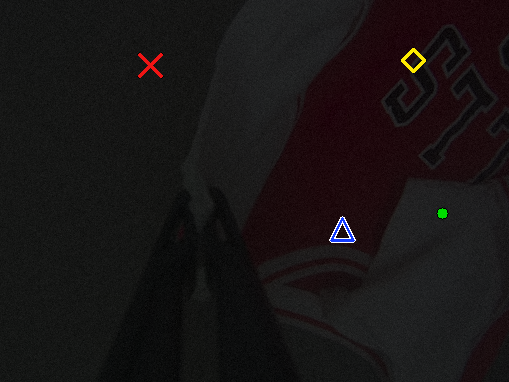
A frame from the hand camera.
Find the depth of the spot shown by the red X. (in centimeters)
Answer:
roughly 22.5 centimeters
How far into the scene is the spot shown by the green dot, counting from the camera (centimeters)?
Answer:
roughly 20.7 centimeters
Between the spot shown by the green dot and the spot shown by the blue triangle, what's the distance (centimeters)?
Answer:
roughly 5.7 centimeters
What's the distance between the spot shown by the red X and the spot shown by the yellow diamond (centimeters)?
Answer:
roughly 17.8 centimeters
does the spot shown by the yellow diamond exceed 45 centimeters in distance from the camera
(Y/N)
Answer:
N
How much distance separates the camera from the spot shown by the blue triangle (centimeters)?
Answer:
roughly 21.6 centimeters
